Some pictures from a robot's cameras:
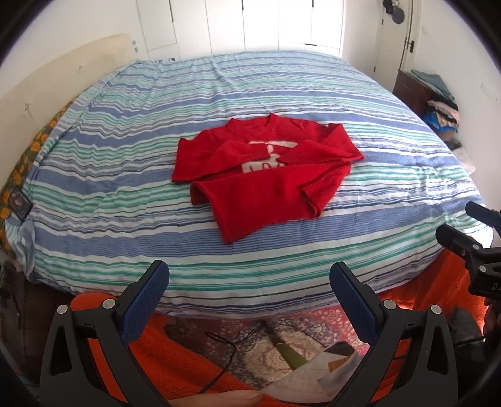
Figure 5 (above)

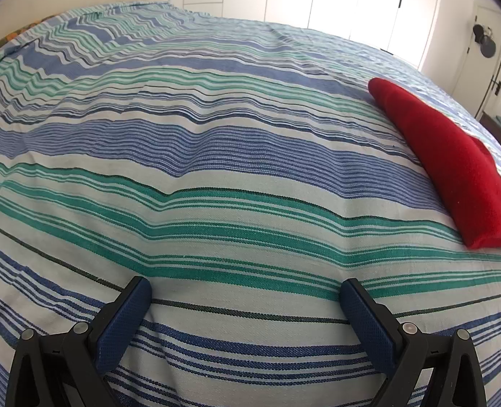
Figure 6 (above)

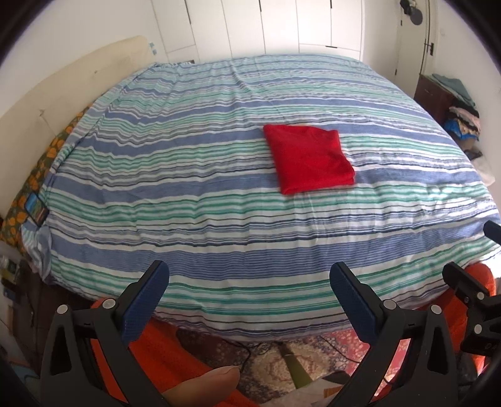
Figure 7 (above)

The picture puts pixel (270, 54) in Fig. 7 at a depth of 118.2 centimetres.
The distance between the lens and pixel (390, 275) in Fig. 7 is 25.7 centimetres.
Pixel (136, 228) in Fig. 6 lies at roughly 10.1 centimetres from the camera.
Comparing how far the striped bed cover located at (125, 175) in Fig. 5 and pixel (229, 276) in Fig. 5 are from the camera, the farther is the striped bed cover located at (125, 175) in Fig. 5.
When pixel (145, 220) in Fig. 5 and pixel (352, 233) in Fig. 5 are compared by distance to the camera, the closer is pixel (352, 233) in Fig. 5.
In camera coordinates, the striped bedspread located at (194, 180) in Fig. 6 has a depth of 12.1 centimetres.
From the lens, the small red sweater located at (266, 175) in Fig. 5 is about 38.5 centimetres away.
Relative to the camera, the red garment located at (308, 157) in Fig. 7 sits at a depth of 42.3 centimetres.
